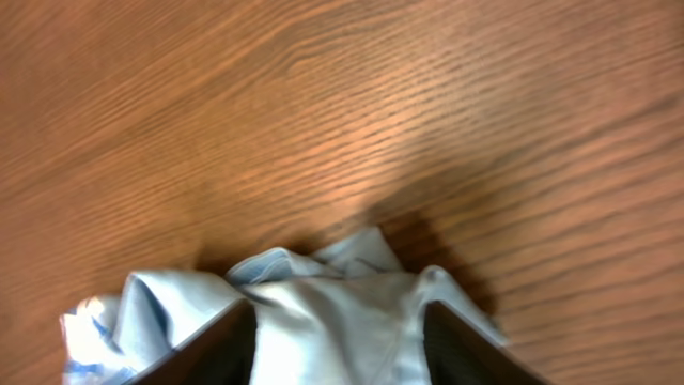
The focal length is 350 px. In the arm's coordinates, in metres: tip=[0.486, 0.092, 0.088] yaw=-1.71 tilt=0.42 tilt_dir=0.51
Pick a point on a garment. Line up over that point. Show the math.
Garment: at (338, 301)
Spot straight below the gripper: (385, 241)
Gap right in the image ≈ -0.020 m
Gap up in the image ≈ -0.025 m
Image right, in the arm's axes = (cos(yaw), sin(yaw)) = (cos(-1.71), sin(-1.71)) = (-0.139, -0.990)
Image up, in the arm's axes = (-sin(yaw), cos(yaw)) = (0.990, -0.139)
Move = gap right × image right + gap up × image up = -0.020 × (-0.139, -0.990) + (-0.025) × (0.990, -0.139) = (-0.022, 0.023) m
Target = tip + move = (0.486, 0.092) + (-0.022, 0.023) = (0.464, 0.115) m
Length of the move = √((-0.022)² + 0.023²) = 0.032 m
Already lined up (within 0.02 m)? 0.032 ≥ 0.02, so no
